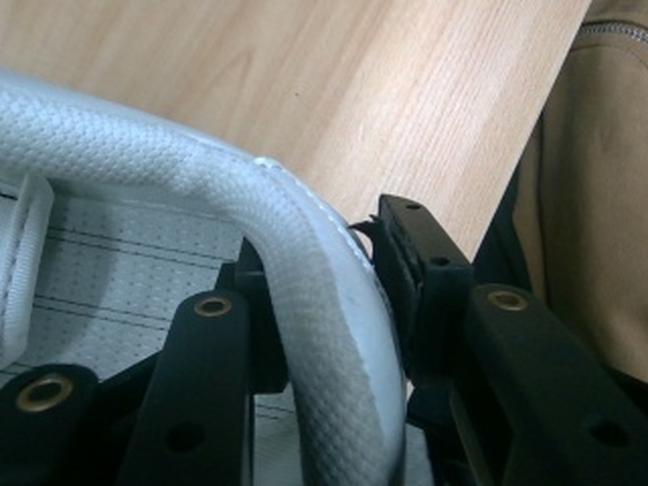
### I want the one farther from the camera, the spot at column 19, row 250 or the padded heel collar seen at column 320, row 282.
spot at column 19, row 250

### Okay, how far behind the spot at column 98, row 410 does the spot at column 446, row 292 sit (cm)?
2

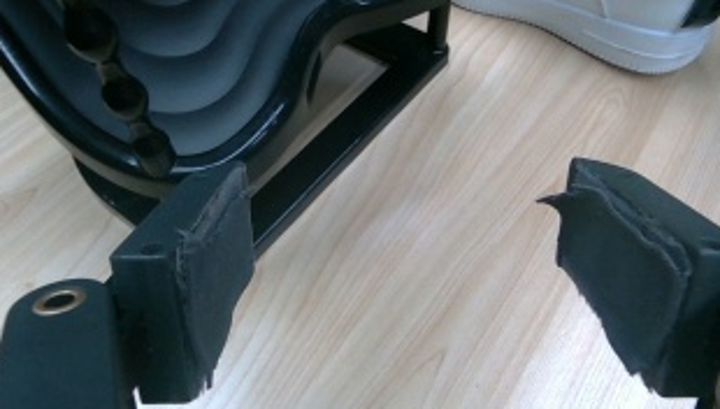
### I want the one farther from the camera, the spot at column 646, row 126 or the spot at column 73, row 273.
spot at column 646, row 126

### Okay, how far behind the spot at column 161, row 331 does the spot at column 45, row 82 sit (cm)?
14

